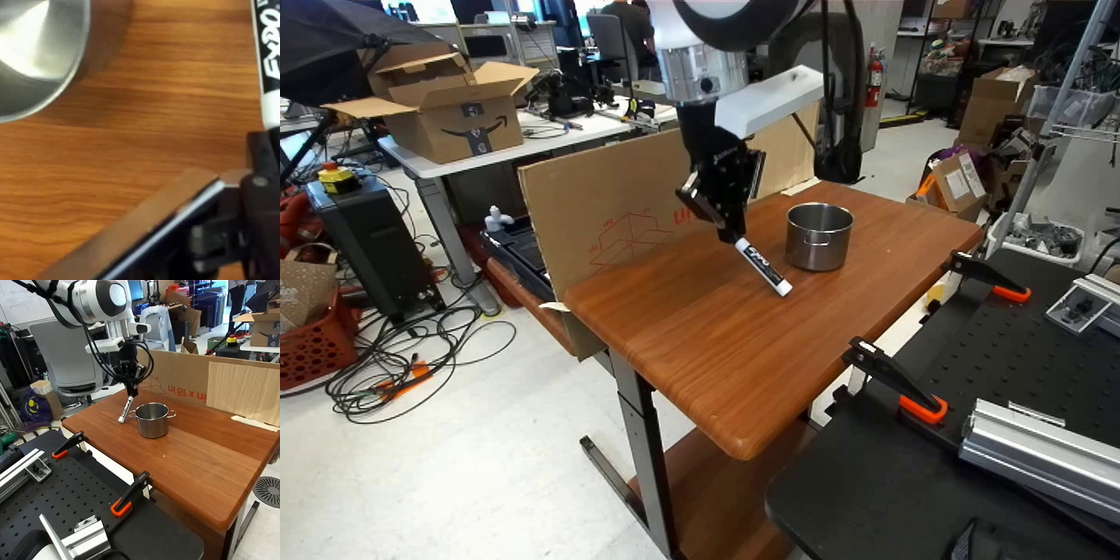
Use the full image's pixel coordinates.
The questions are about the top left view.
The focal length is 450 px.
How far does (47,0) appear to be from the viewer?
0.248m

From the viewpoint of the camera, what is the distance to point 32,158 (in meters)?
0.286

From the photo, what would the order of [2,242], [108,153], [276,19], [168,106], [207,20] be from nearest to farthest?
[276,19]
[207,20]
[168,106]
[108,153]
[2,242]

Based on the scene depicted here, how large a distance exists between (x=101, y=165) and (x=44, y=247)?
0.234 ft

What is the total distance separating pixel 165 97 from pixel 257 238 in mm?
162

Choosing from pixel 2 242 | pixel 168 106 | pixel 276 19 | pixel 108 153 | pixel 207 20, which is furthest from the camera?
pixel 2 242

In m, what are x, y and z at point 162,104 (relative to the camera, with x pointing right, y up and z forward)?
(0.013, 0.020, 0.250)

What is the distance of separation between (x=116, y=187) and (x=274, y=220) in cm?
18.3

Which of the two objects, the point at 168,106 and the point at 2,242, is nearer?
the point at 168,106

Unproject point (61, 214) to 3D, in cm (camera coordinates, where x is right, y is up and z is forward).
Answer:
(-4.7, -4.5, 29.3)

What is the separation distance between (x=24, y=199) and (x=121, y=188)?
0.209ft

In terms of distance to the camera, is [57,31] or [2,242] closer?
[57,31]

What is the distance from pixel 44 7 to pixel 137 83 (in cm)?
6.3

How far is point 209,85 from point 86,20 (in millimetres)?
89

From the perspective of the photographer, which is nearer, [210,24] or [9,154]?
[210,24]

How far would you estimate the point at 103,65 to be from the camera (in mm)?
234

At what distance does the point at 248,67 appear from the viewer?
22.9 centimetres

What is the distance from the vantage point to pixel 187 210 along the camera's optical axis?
113mm

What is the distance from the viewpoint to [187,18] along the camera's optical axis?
0.755ft

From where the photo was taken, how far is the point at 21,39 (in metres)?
0.258

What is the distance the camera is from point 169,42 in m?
0.238

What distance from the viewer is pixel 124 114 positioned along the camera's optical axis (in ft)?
0.850

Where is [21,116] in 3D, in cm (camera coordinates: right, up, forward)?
(-4.7, 1.0, 19.4)
